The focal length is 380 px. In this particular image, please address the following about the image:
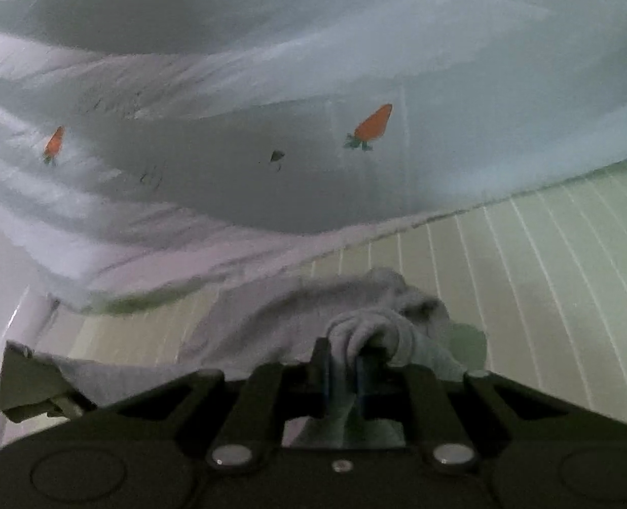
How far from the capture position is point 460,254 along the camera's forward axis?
40.9cm

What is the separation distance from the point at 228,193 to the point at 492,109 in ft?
1.183

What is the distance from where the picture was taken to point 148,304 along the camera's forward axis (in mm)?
603

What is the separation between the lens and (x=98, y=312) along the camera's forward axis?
0.686m

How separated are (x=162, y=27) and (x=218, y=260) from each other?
0.338 m

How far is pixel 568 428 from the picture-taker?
53 mm

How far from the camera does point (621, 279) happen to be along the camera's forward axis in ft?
0.927

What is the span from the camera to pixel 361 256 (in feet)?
1.481

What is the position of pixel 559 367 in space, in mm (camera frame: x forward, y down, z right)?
(261, 98, 207)

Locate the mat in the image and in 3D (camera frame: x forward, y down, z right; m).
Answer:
(591, 282), at (0.300, 0.029, 0.274)

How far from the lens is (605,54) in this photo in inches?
11.03

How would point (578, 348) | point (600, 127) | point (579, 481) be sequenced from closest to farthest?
1. point (579, 481)
2. point (578, 348)
3. point (600, 127)

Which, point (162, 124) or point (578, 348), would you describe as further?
point (162, 124)

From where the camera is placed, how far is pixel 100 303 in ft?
2.135

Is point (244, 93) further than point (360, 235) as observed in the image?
No

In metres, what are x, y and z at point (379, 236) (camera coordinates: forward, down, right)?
(0.464, -0.022, 0.082)

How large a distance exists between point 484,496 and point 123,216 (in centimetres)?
61.0

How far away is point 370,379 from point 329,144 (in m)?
0.380
